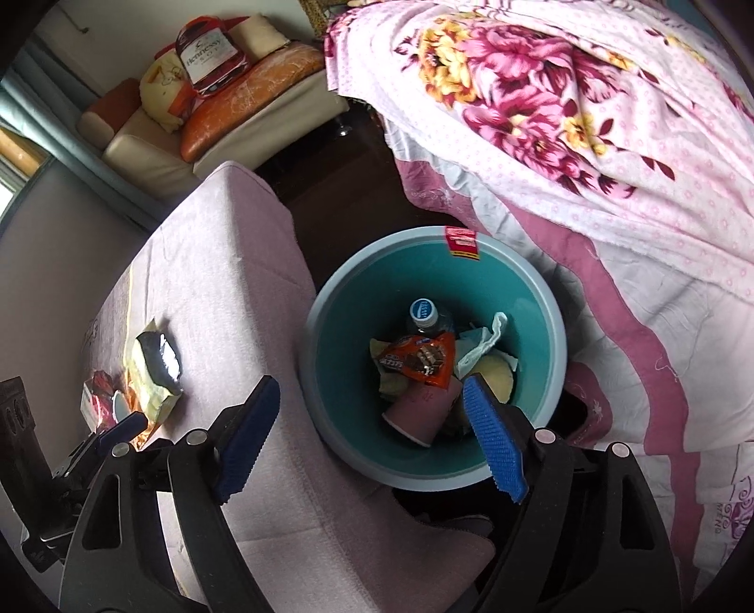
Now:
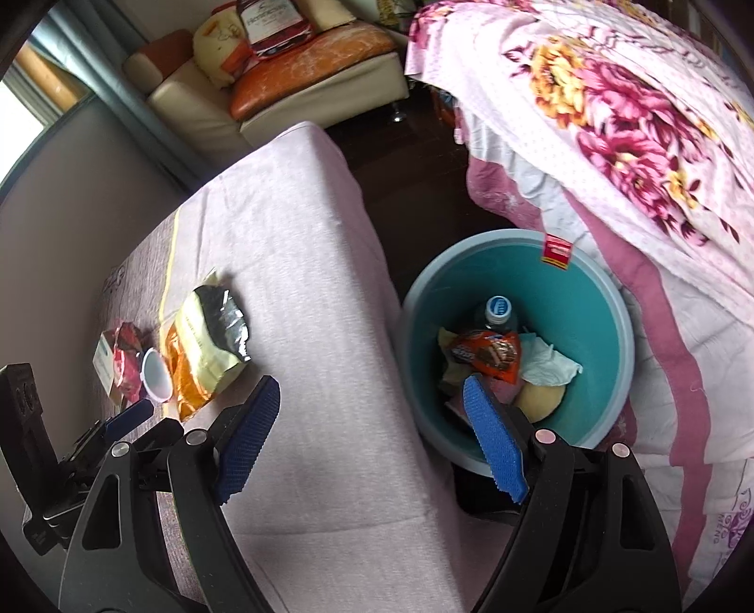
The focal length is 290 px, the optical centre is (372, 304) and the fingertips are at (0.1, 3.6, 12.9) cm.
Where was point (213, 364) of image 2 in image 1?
[154, 399]
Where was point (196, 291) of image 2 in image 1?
[138, 338]
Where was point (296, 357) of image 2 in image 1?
[212, 386]
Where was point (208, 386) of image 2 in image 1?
[152, 417]
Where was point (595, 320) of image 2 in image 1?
[522, 307]
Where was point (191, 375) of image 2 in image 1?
[142, 410]
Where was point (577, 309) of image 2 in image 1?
[504, 299]
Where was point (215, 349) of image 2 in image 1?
[154, 386]
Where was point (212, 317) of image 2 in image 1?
[151, 359]
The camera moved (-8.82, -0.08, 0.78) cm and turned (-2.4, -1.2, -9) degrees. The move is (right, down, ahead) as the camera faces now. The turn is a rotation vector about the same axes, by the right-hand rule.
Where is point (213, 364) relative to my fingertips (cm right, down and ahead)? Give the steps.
Same point in image 1: (154, 399)
Lens distortion: too large to triangulate
Depth by eye ≈ 21.3 cm
Right of the camera ≈ -13.3 cm
Down from the camera ≈ 5.0 cm
From the fingertips = (right, down, depth) - fingertips = (-13.3, 5.0, 21.3) - (0.1, 3.6, 12.9) = (-13.4, 1.4, 8.4) cm
Would the fingertips close on that exact spot? no
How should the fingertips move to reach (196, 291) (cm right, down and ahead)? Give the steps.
Same point in image 1: (138, 338)
Lens distortion: too large to triangulate
Depth by eye ≈ 24.1 cm
Right of the camera ≈ -16.9 cm
Down from the camera ≈ -1.2 cm
From the fingertips = (right, down, depth) - fingertips = (-16.9, -1.2, 24.1) - (0.1, 3.6, 12.9) = (-17.0, -4.8, 11.2) cm
Would the fingertips close on that exact spot? no
